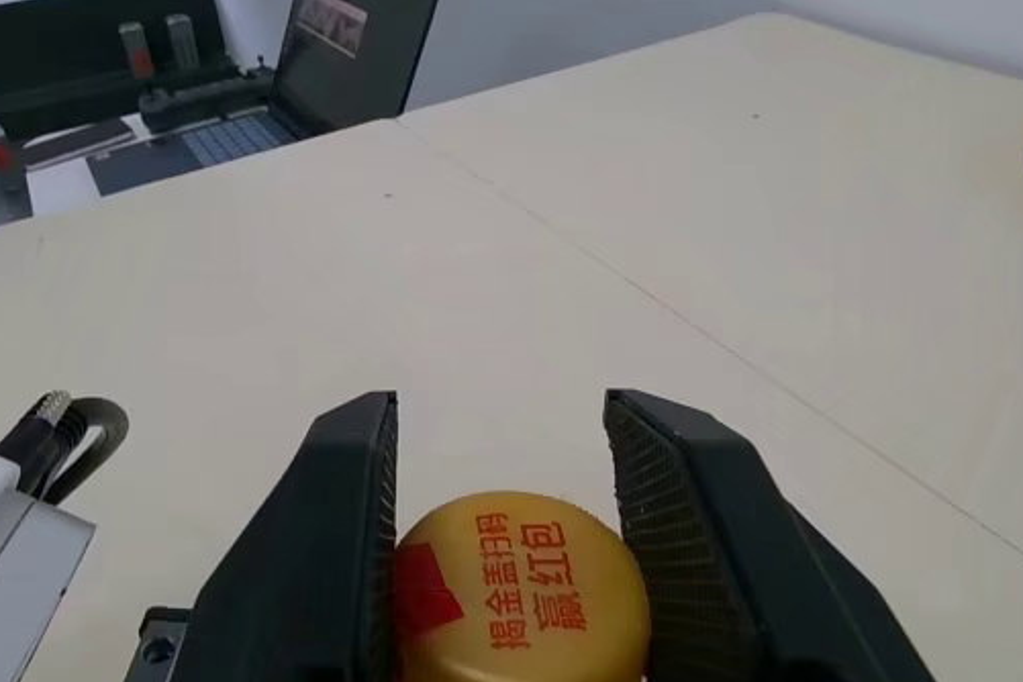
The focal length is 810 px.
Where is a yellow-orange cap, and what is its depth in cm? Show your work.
Position in the image: (521, 595)
Opposite edges: (399, 649), (644, 658)
Size in pixels = sqrt((644 - 399)^2 + (658 - 649)^2) = 245 px
Actual size ≈ 2.3 cm
Distance = focal length * actual size / size in pixels = 810 * 2.3 / 245 = 7.6 cm
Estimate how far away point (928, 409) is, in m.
0.316
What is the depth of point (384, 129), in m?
0.613
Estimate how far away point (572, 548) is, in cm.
8.4
